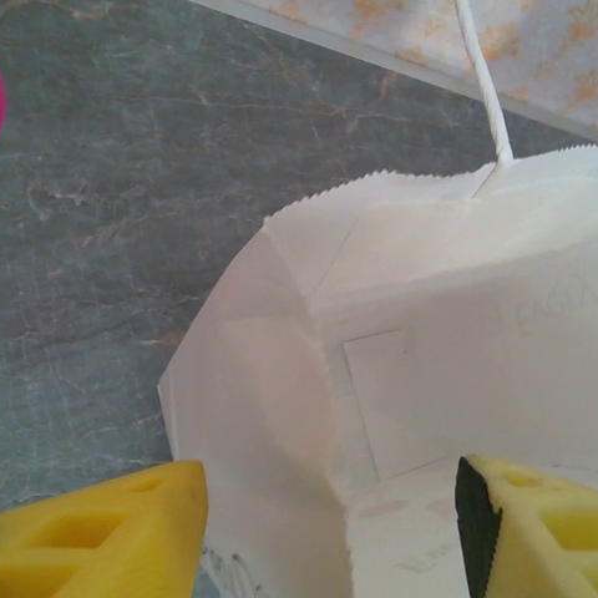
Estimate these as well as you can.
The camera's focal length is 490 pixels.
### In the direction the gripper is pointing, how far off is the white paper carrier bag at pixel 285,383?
1.8 centimeters

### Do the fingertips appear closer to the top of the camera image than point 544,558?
yes

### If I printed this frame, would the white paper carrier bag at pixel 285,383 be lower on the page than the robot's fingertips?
no

